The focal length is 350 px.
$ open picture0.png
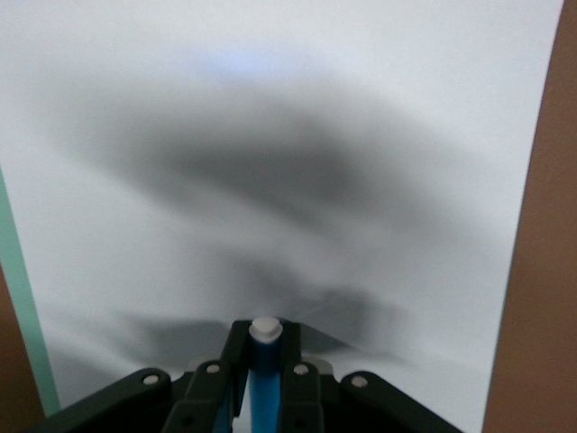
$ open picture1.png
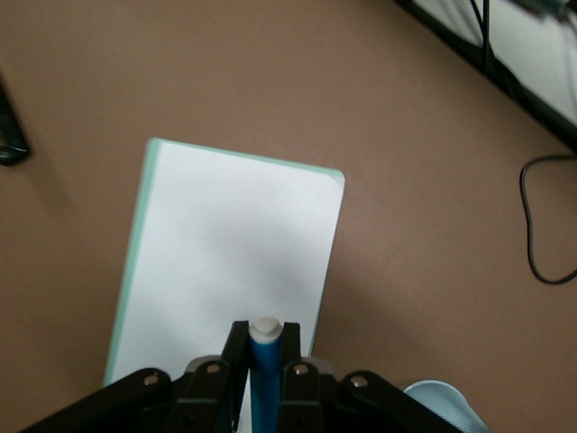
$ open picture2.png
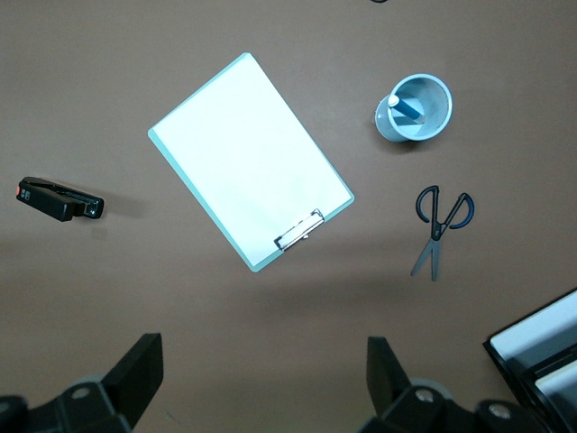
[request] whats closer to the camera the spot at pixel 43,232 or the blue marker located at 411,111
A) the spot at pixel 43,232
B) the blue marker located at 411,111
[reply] B
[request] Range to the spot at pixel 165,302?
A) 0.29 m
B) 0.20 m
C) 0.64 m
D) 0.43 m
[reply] C
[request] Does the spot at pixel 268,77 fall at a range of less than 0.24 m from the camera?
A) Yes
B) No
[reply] B
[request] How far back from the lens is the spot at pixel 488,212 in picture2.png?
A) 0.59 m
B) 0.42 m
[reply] A
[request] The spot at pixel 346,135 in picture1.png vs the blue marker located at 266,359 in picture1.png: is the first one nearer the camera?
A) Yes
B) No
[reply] B
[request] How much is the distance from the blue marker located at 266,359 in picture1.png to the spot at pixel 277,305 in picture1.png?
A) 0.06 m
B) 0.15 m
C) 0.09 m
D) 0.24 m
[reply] D
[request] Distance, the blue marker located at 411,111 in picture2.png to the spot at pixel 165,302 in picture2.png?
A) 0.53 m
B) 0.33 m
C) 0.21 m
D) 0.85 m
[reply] A
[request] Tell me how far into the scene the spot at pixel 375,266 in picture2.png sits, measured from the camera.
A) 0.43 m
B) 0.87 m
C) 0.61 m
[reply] C
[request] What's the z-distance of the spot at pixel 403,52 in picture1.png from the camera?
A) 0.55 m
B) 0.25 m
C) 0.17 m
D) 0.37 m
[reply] D
